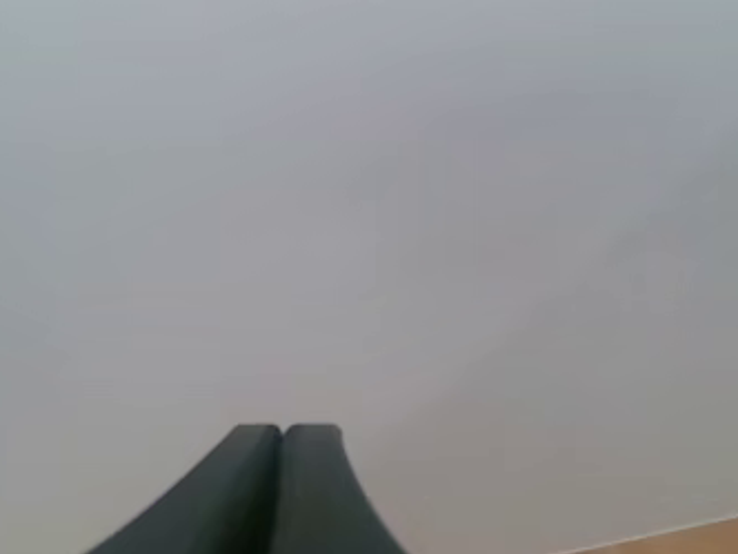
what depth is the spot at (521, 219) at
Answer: Depth: 50.6 cm.
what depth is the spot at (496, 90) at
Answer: Depth: 46.5 cm.
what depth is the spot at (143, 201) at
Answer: Depth: 46.4 cm.
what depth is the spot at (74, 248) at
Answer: Depth: 47.1 cm.
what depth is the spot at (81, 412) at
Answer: Depth: 52.3 cm.
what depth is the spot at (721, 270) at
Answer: Depth: 54.5 cm.
